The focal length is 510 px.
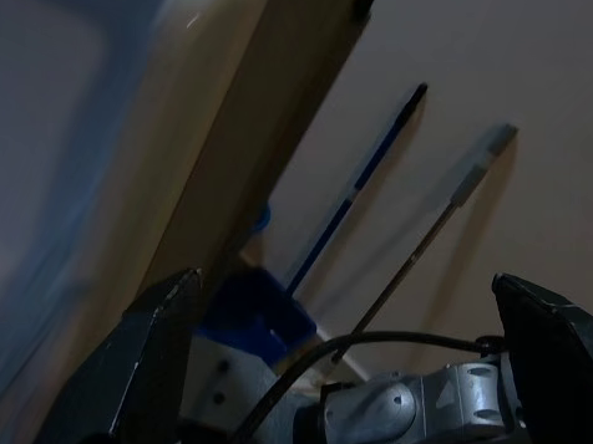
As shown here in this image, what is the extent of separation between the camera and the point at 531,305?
0.097m

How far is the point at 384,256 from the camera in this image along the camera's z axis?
939 mm

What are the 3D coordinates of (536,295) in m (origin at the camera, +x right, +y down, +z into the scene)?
(0.046, 0.014, 0.097)

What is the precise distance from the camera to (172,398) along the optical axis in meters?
0.092

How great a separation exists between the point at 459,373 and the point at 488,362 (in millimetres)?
17

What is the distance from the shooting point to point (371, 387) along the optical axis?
303 millimetres

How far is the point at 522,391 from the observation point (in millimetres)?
100

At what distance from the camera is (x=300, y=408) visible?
0.317 m

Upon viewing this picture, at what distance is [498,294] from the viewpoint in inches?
4.42

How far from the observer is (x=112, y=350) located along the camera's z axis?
8.2cm

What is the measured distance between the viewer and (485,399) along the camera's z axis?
26.3 cm

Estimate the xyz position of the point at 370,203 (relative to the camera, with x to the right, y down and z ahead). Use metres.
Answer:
(0.136, -0.034, 0.930)

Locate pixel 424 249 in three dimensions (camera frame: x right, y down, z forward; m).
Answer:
(0.231, 0.049, 0.916)
